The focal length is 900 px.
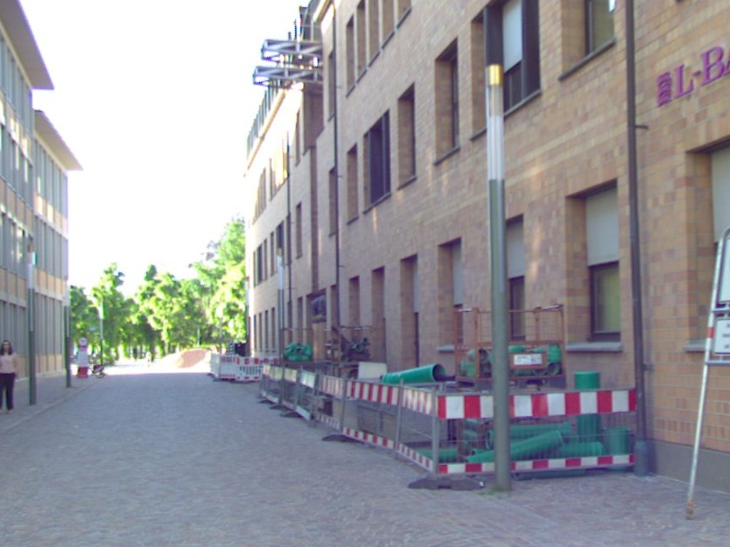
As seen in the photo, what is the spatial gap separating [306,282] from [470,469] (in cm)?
2528

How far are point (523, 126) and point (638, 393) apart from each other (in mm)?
5216

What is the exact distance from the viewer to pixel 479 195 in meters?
16.1

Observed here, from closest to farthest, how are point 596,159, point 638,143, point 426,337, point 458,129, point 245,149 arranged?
point 638,143, point 596,159, point 458,129, point 426,337, point 245,149

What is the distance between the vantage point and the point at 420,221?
19682mm

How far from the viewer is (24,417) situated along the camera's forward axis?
878 inches

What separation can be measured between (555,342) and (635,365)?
3.27ft

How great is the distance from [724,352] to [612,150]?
4.29 metres

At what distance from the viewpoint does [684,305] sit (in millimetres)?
9765

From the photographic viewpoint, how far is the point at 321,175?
3165 cm

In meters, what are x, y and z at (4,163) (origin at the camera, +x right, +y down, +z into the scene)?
(-13.52, -4.00, 34.34)

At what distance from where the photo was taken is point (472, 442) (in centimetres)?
1104

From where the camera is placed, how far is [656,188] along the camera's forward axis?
34.0 ft

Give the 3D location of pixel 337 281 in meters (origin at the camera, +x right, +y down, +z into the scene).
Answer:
(-0.89, 0.26, 29.14)

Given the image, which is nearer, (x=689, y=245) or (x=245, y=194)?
(x=689, y=245)

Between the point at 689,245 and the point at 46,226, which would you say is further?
the point at 46,226

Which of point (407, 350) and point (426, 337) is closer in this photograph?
point (426, 337)

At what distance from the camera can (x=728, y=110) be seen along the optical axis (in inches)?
356

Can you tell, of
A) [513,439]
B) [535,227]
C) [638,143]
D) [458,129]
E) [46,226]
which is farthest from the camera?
[46,226]

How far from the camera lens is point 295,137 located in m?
37.8

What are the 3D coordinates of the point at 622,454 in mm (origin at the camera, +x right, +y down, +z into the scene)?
(3015, 2062, 10376)

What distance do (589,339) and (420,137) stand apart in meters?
8.37

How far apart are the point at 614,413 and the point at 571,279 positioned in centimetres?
283
